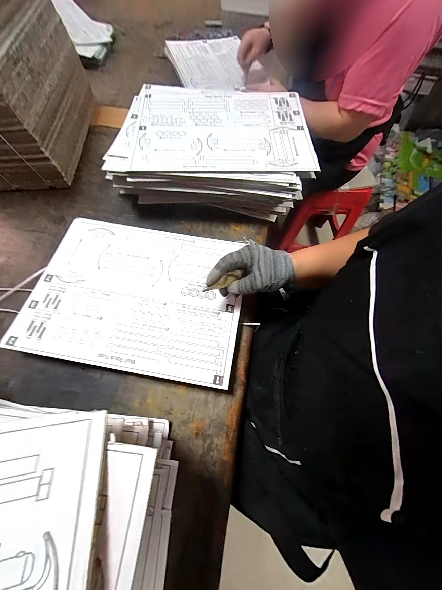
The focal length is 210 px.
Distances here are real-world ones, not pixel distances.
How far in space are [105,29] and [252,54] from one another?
28.19 inches

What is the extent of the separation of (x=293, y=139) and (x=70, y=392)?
2.169 ft

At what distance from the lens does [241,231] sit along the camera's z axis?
1.635ft

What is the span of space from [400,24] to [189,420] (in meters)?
0.839

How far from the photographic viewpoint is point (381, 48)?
44.4 cm

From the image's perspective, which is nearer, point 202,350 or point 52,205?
point 202,350

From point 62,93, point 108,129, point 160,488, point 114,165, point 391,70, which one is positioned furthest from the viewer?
point 108,129

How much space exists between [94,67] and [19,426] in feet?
3.892

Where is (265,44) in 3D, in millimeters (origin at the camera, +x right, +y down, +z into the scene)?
(132, -743, 631)

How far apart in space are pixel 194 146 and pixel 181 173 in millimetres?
83

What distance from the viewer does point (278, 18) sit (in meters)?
0.520

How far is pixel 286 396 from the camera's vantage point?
0.335 metres

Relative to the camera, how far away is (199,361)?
1.132 feet

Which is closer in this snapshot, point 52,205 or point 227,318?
point 227,318

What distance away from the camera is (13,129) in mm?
415

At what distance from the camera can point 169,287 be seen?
40.1cm

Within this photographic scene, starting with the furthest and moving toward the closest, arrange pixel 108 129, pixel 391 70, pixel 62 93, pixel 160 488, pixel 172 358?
pixel 108 129, pixel 62 93, pixel 391 70, pixel 172 358, pixel 160 488

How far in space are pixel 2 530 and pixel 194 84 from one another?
3.268ft

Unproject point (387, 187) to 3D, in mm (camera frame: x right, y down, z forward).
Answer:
(1016, -658, 1298)

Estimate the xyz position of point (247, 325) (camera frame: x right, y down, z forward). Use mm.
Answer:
(51, 58, 404)

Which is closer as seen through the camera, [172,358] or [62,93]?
[172,358]

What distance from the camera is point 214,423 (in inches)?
13.55

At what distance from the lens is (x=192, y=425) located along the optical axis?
0.343 meters
